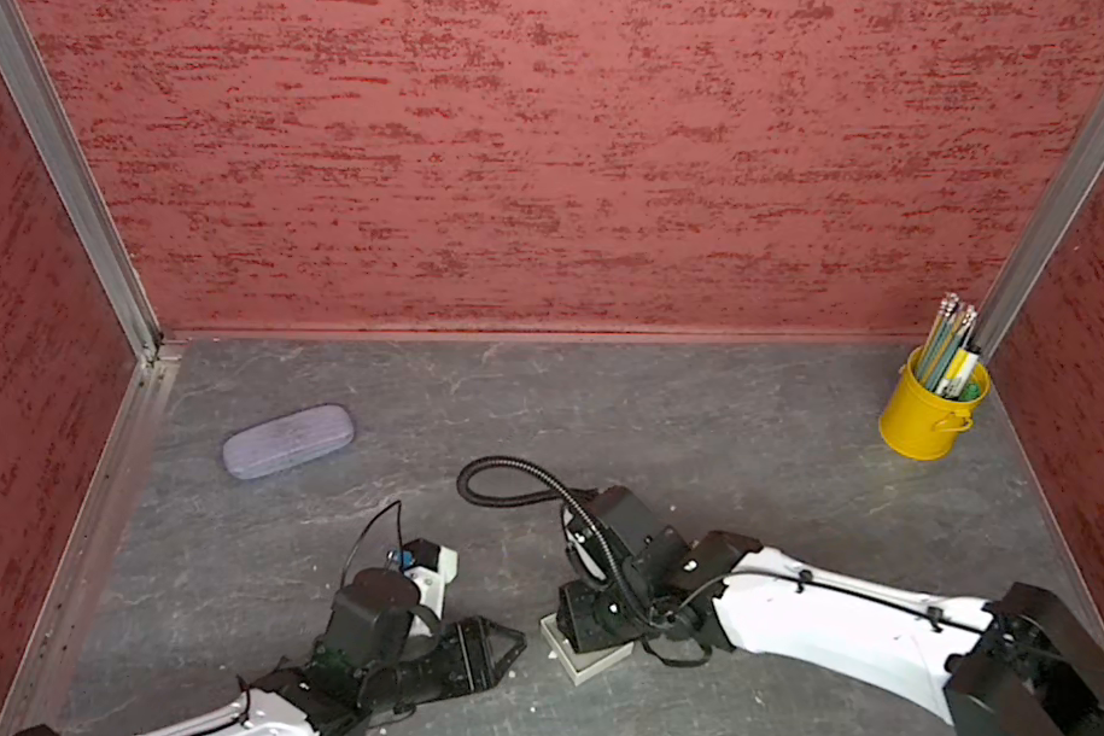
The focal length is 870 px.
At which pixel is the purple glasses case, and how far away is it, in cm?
(281, 440), 107.8 cm
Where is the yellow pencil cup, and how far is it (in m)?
(913, 421), 1.055 m
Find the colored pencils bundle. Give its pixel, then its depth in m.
(948, 367), 1.052 m
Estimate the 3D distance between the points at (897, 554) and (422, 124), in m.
0.742
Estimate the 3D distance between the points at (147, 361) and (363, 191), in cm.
44.4
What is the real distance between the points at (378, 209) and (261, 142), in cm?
15.6
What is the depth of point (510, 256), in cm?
114.7
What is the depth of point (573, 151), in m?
1.026
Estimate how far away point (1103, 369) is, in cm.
101.9
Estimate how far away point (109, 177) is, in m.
1.065
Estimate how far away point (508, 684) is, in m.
0.917
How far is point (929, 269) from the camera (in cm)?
118.0
